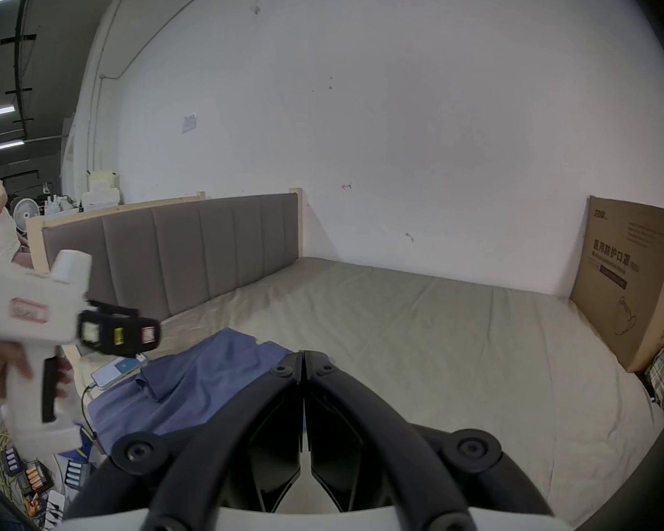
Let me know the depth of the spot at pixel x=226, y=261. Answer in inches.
31.8 in
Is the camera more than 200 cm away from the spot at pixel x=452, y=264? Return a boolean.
false
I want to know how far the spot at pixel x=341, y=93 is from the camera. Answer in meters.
1.006 m
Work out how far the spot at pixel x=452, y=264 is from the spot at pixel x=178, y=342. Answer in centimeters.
112.8 cm
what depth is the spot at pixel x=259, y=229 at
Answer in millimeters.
949 mm
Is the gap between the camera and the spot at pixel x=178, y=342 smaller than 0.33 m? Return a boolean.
false
